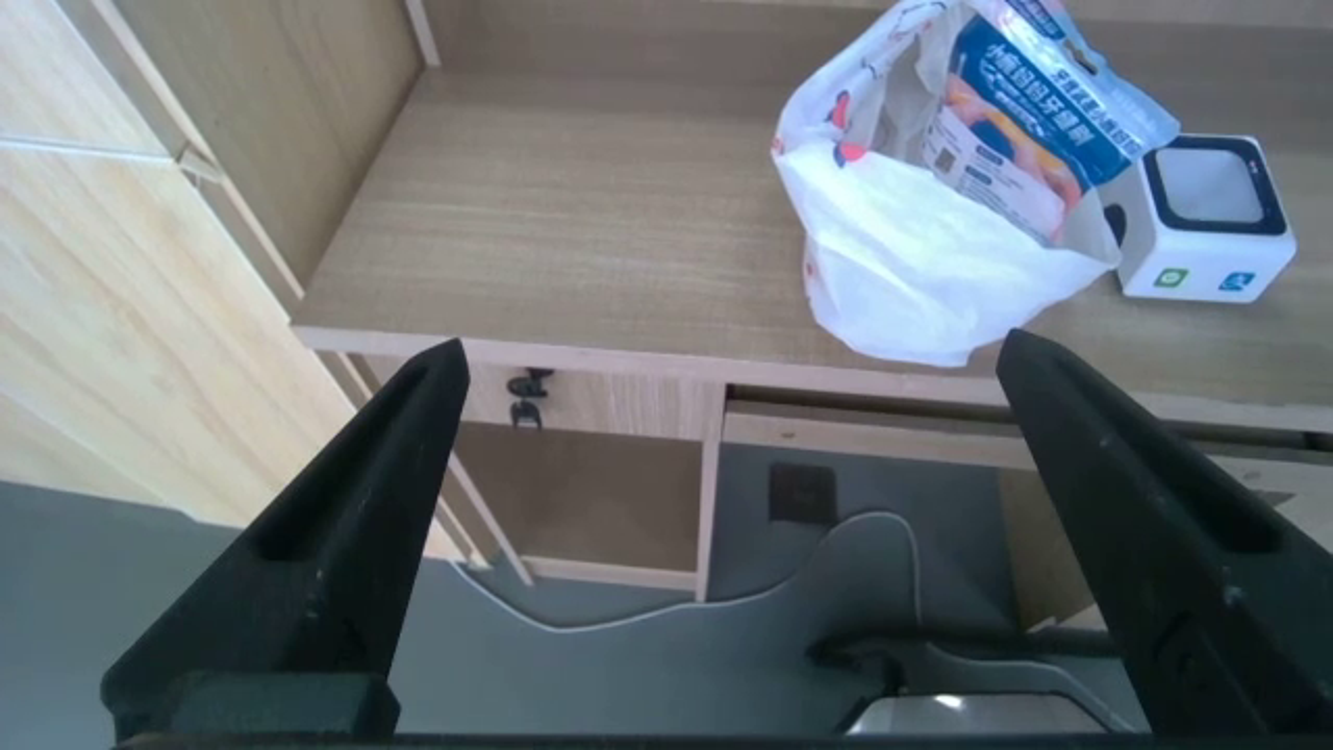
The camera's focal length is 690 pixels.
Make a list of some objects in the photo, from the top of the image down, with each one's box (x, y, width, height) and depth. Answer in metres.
1. white plastic bag: [773, 0, 348, 367]; 0.419 m
2. blue snack packet: [923, 0, 256, 244]; 0.417 m

